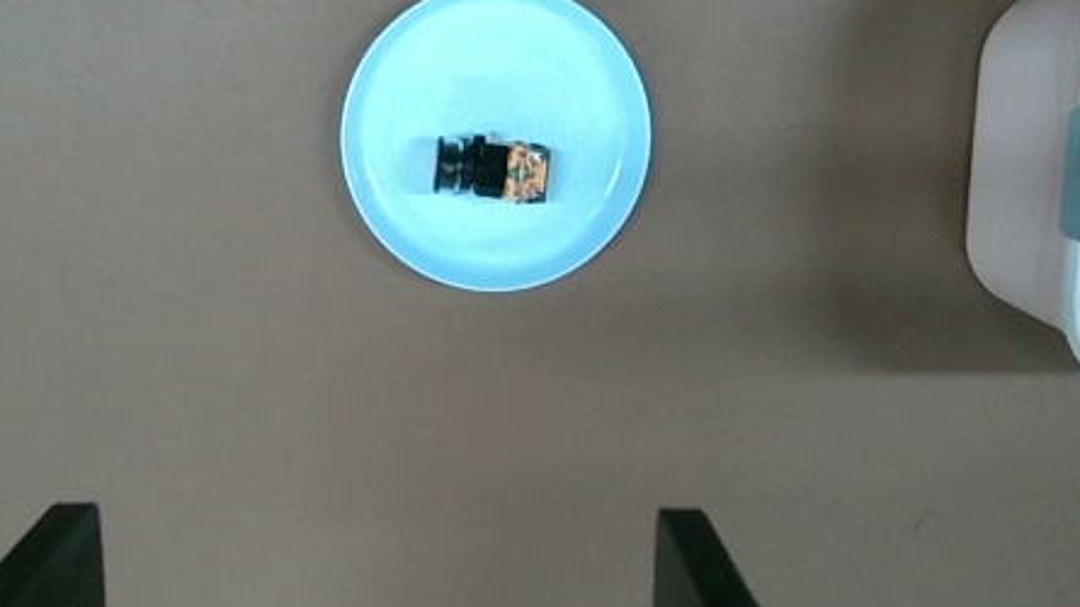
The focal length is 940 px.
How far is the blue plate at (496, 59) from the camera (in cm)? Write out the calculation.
Actual size ≈ 18.7 cm
Edges: (340, 135), (649, 135)
Size in pixels = 649 − 340 = 309 px
Depth = focal length × actual size / size in pixels = 940 × 18.7 / 309 = 56.9 cm
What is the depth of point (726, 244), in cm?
59.7
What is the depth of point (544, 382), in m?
0.607
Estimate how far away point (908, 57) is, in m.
0.583
